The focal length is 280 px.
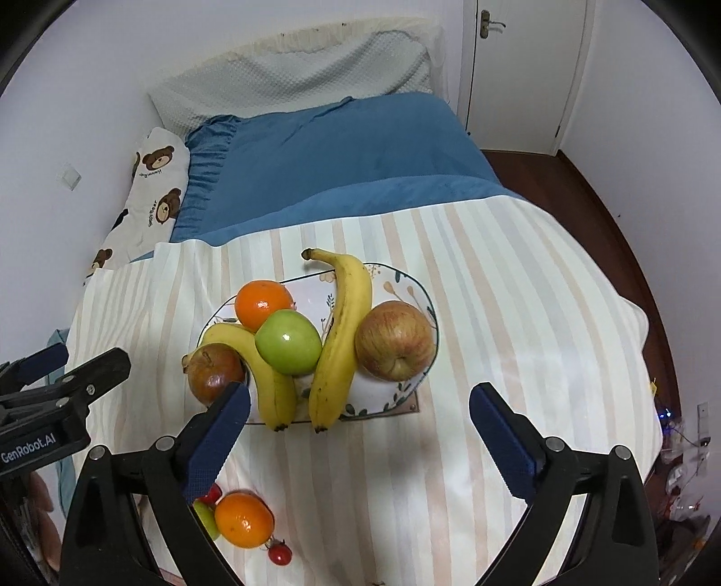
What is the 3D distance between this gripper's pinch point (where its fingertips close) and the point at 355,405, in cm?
11.6

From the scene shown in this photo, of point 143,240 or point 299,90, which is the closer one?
point 143,240

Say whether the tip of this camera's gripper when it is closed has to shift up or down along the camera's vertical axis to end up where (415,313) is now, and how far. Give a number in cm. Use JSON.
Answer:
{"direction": "up", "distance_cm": 3.1}

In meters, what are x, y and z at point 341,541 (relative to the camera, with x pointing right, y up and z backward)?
(-0.015, -0.211, -0.183)

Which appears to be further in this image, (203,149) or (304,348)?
(203,149)

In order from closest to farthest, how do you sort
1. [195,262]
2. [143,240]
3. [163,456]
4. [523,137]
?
1. [163,456]
2. [195,262]
3. [143,240]
4. [523,137]

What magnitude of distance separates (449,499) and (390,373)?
123mm

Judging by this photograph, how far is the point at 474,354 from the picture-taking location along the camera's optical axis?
233 millimetres

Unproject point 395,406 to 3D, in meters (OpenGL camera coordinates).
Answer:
(0.033, -0.086, -0.227)

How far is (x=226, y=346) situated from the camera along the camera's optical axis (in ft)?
0.850

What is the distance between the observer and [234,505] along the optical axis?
0.658 ft

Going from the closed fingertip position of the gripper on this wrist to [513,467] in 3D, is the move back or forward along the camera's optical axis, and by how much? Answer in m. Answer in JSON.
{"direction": "back", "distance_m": 0.063}

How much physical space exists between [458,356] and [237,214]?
85.1 centimetres

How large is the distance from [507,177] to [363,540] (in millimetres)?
1837

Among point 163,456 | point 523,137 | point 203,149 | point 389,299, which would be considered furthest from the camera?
point 523,137

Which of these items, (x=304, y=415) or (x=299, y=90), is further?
(x=299, y=90)

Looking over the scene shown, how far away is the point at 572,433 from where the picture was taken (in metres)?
0.170

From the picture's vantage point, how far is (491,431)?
8.5cm

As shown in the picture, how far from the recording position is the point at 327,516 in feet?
0.646

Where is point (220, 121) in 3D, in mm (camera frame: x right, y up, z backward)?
(-724, 975, -1084)

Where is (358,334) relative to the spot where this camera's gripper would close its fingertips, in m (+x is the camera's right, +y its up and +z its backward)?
(-0.001, 0.013, -0.100)

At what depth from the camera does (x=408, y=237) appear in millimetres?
321

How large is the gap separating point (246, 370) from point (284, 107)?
55.24 inches

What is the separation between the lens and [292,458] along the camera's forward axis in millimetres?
229

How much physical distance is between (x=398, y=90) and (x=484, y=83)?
0.558 m

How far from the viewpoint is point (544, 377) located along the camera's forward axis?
7.82 inches

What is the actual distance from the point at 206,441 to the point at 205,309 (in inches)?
11.65
